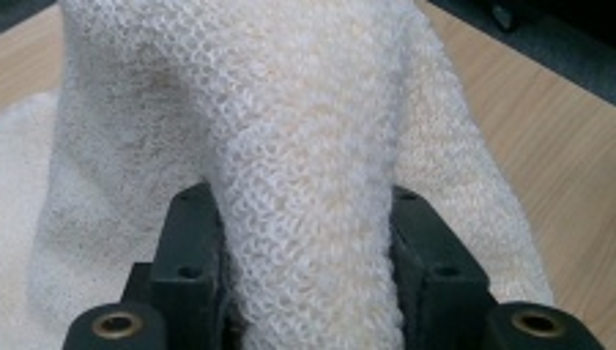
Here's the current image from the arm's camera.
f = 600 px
### What distance is the towel at (x=269, y=209) from the camera at in m?
0.083 m

### Which of pixel (x=447, y=31) and pixel (x=433, y=94) is at the greater distance from the camera?
Pixel (x=447, y=31)

### Is pixel (x=464, y=45) at less than 0.2 m from the camera? (Y/N)
N

### Camera-wise, pixel (x=324, y=132) or pixel (x=540, y=75), which is closer?
Pixel (x=324, y=132)

### From this vantage point, how far off is pixel (x=45, y=58) in m?
0.454 m

### From the viewpoint of this shot, is pixel (x=606, y=307) under 0.9 m away? (Y/N)
Y

### Compute the norm of the vector from the towel at (x=269, y=209) to pixel (x=447, y=31). In m, please.
0.462 m

